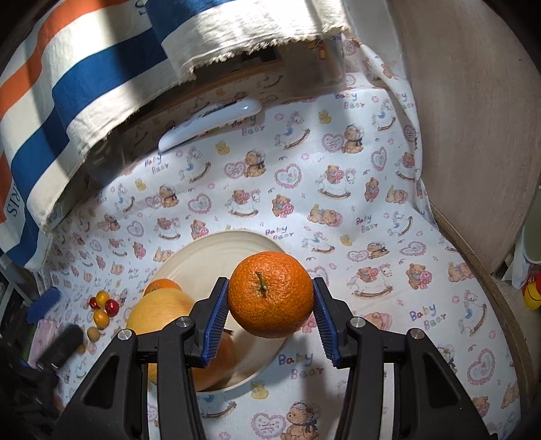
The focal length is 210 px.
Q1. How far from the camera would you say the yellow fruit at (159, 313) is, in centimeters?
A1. About 11 cm

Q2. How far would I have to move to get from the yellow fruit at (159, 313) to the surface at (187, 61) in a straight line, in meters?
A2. About 0.21 m

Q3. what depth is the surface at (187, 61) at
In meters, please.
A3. About 0.13 m

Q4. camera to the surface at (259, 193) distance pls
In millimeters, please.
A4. About 283 mm

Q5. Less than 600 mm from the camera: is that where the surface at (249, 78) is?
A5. Yep

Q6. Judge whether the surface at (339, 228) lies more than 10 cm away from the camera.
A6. Yep

